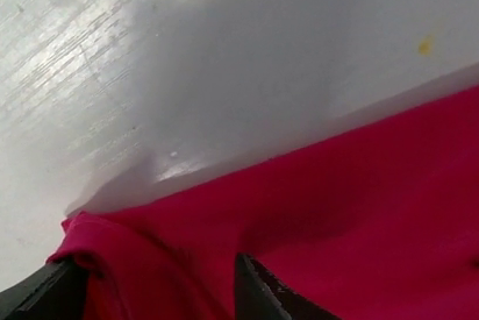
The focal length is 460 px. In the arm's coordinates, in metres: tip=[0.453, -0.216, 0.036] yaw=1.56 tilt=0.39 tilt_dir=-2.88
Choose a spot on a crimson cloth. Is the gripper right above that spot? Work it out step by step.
Crimson cloth: pixel (407, 221)
Where the gripper would land: (164, 242)
Gap right in the image ≈ 0.079 m
Gap up in the image ≈ 0.013 m
Image right, in the arm's axes = (cos(yaw), sin(yaw)) = (cos(1.56), sin(1.56)) = (0.011, 1.000)
Image up, in the arm's axes = (-sin(yaw), cos(yaw)) = (-1.000, 0.011)
Move = gap right * image right + gap up * image up = 0.079 * (0.011, 1.000) + 0.013 * (-1.000, 0.011) = (-0.012, 0.079) m
New position = tip + move = (0.453, -0.216) + (-0.012, 0.079) = (0.441, -0.137) m
Length of the move = sqrt((-0.012)^2 + 0.079^2) = 0.080 m
Lined up (within 0.02 m)? 0.080 >= 0.02, so no
